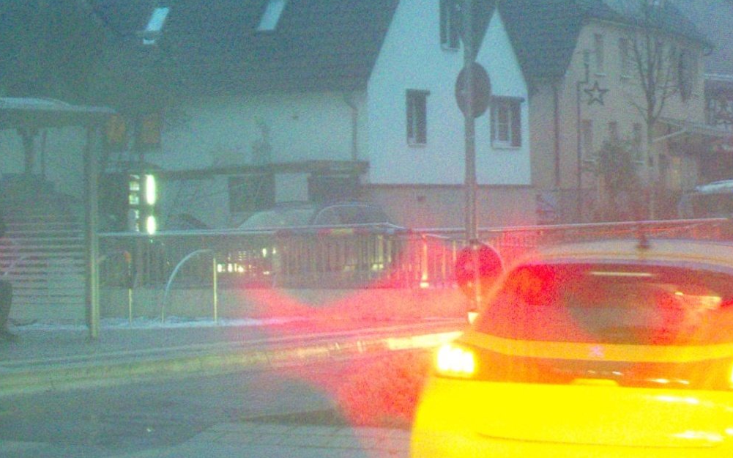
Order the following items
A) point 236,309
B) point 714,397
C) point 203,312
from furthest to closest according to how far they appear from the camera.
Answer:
point 203,312 → point 236,309 → point 714,397

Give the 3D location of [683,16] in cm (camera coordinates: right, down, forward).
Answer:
(591, -393, 4658)

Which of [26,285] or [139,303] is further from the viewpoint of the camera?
[139,303]

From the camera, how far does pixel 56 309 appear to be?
84.4 feet

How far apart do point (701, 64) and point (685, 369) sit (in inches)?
1480

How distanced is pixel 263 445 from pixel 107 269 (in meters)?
9.97

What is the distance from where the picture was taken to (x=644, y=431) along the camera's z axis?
9.56 meters

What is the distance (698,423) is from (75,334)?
16979 millimetres

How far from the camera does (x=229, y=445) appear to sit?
16098 millimetres

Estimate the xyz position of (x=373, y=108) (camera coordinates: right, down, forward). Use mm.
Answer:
(146, -2771, 57984)

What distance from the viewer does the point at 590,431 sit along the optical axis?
9.64 m

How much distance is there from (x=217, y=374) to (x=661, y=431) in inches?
509

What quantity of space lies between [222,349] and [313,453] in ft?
23.7

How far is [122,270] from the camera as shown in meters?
31.4

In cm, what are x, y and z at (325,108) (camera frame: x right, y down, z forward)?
(-96, -280, 5877)

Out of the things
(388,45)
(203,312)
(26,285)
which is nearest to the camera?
(26,285)

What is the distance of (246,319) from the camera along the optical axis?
28308mm

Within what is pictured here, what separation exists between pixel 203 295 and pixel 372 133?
2788 cm

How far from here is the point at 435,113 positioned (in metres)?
60.2

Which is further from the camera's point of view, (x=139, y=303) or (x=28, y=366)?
(x=139, y=303)

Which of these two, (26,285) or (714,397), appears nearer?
(714,397)

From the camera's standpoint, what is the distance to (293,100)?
194 ft

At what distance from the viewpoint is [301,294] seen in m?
29.8
